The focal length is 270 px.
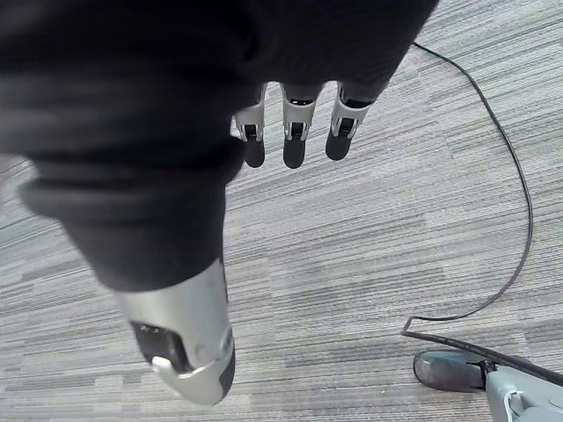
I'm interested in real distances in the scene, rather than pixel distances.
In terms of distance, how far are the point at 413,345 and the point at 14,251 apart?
1.81 m

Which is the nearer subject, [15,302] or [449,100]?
[449,100]

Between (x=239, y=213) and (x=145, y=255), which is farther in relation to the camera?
(x=239, y=213)

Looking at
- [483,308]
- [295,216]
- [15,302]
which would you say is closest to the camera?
[483,308]

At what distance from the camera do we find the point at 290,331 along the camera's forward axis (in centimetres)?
60.3

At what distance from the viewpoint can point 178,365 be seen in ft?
0.21

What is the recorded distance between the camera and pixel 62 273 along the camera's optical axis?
1.08 m

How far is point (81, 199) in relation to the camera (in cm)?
4.6

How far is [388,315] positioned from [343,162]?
37.2 centimetres

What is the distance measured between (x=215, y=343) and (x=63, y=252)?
1389mm

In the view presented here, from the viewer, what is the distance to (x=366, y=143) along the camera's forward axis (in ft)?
2.19

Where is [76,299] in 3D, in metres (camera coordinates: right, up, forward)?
(-0.734, -0.291, 0.984)

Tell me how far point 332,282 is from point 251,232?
0.853 feet

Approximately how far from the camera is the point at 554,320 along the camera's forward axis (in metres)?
0.44

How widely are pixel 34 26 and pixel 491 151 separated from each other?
715 mm

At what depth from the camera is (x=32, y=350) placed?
3.285 feet

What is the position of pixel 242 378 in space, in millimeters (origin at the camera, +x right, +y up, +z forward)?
(-74, -365, 617)

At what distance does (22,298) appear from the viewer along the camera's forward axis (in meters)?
1.16

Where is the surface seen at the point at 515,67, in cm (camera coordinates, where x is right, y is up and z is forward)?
(53.4, 34.0, 57.8)

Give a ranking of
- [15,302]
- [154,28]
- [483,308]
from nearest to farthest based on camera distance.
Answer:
[154,28]
[483,308]
[15,302]

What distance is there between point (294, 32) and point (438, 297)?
0.59 meters

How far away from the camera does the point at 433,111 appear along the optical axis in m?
0.62

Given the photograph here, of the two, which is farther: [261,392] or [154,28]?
[261,392]
